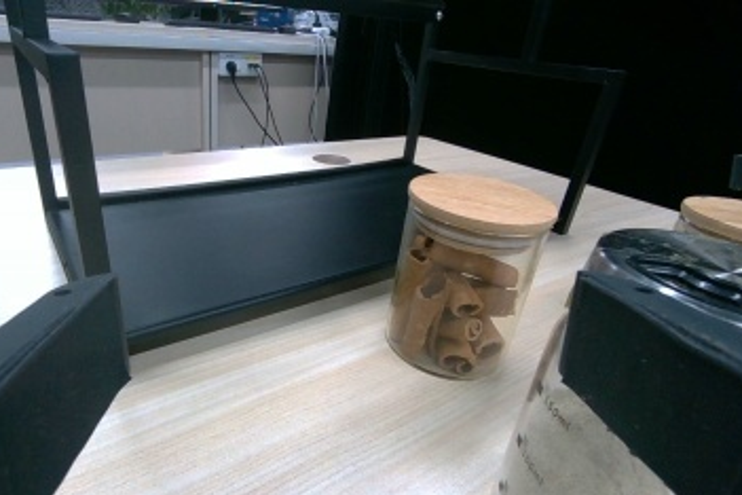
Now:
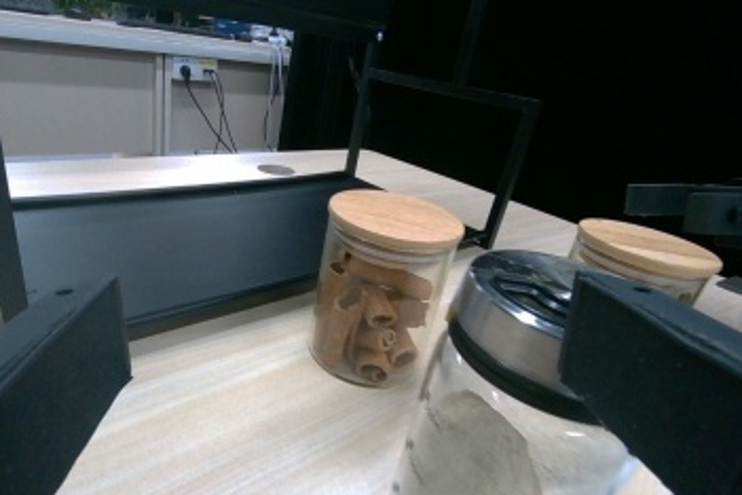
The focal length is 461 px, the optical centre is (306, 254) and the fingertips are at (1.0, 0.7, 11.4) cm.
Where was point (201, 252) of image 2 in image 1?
[266, 244]
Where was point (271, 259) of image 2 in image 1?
[340, 248]
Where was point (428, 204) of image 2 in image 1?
[512, 186]
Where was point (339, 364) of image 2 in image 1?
[420, 356]
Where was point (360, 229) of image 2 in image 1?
[445, 212]
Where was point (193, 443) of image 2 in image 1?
[280, 435]
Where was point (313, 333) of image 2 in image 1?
[391, 323]
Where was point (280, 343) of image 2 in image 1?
[355, 334]
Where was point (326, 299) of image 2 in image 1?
[406, 288]
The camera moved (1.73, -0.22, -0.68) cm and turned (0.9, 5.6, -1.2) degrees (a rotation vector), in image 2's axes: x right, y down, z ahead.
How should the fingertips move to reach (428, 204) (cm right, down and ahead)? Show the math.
Match in image 1: (512, 186)
Lens distortion: small
Corrected for the turn = (512, 186) rotated by (-0.9, -5.6, 1.2) degrees = (461, 199)
Shift in x = 461 − 428 = 33 px
Pixels from centre = 461 − 306 = 155 px
Depth = (focal length × move right − pixels from centre × move ahead) ÷ shift = (461 × 1.73 − 155 × (-0.68)) ÷ 33 = (797.53 − (-105.4)) ÷ 33 = 902.93 ÷ 33 = 27.4 cm
Right of the camera = (x − centre x) × depth ÷ focal length = (428 − 306) × 27.4 ÷ 461 = 7.3 cm
Down from the camera = (y − centre y) × depth ÷ focal length = (204 − 254) × 27.4 ÷ 461 = -3.0 cm
Offset = (right, down, depth) − fingertips = (7.3, -3.0, 27.4) − (1.0, 0.7, 11.4) = (6.3, -3.7, 16.0) cm
Between the fingers? no
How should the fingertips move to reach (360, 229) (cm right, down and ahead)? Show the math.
Match in image 1: (445, 212)
Lens distortion: small
Corrected for the turn = (445, 212) rotated by (-0.9, -5.6, 1.2) degrees = (398, 223)
Shift in x = 398 − 360 = 38 px
Pixels from centre = 398 − 306 = 92 px
Depth = (focal length × move right − pixels from centre × move ahead) ÷ shift = (461 × 1.73 − 92 × (-0.68)) ÷ 38 = (797.53 − (-62.56)) ÷ 38 = 860.09 ÷ 38 = 22.6 cm
Right of the camera = (x − centre x) × depth ÷ focal length = (360 − 306) × 22.6 ÷ 461 = 2.6 cm
Down from the camera = (y − centre y) × depth ÷ focal length = (229 − 254) × 22.6 ÷ 461 = -1.2 cm
Offset = (right, down, depth) − fingertips = (2.6, -1.2, 22.6) − (1.0, 0.7, 11.4) = (1.6, -1.9, 11.2) cm
Between the fingers? no
